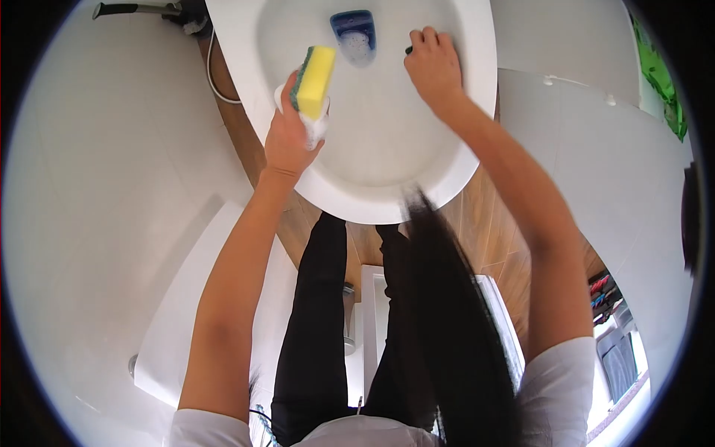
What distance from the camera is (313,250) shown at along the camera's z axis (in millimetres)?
569

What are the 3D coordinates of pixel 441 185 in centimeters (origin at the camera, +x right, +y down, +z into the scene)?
(14.0, -5.3, 33.2)

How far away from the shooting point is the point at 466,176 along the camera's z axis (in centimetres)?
32.2

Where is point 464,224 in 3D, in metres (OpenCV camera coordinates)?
(0.464, 0.021, 0.852)

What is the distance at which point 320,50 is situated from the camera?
18.5 cm

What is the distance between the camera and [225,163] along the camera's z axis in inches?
23.15

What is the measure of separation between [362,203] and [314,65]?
22.5 cm

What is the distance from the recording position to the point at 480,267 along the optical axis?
1.001m

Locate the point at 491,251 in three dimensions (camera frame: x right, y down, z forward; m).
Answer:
(0.671, 0.149, 0.939)

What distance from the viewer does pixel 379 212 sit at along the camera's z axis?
0.372 m

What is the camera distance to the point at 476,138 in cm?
21.5

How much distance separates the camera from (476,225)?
85.2 cm

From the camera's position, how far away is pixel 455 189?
33.3 centimetres

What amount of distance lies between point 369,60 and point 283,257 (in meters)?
0.806
